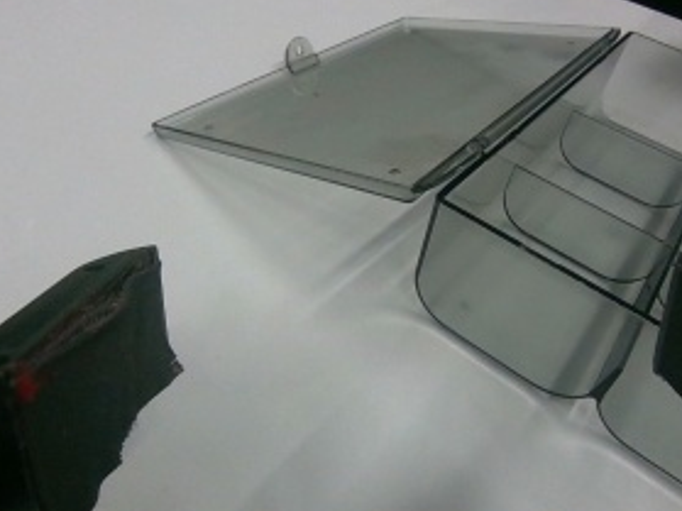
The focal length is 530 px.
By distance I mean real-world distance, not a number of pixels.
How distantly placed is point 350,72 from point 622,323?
197 mm

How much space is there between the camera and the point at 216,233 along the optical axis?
0.597 ft

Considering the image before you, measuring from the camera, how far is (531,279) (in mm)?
133

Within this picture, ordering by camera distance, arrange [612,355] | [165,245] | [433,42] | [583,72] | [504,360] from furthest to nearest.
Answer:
[433,42]
[583,72]
[165,245]
[504,360]
[612,355]

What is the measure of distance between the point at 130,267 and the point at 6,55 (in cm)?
22.5

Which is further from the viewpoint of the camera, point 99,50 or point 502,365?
point 99,50

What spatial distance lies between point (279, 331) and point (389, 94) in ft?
0.501

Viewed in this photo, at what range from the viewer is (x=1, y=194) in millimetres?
182

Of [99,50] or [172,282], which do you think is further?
[99,50]

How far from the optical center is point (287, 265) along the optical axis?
176mm

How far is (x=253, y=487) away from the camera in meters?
0.126

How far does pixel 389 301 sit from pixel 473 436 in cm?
4.9

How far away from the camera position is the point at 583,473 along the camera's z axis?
0.137 m

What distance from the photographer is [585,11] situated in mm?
387

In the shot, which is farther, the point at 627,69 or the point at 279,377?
the point at 627,69

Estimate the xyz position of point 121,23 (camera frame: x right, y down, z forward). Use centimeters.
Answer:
(-11.5, -12.2, 28.0)

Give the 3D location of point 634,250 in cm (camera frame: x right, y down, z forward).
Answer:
(11.3, -0.2, 19.9)

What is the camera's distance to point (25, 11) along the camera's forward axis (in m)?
0.276

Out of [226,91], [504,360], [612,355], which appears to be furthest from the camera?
[226,91]

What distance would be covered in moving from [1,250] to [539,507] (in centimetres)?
17.1

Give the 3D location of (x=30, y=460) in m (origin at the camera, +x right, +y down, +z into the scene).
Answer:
(-0.034, 0.023, 0.059)

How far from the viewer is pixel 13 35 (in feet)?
0.843

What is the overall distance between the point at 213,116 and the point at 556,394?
173 millimetres
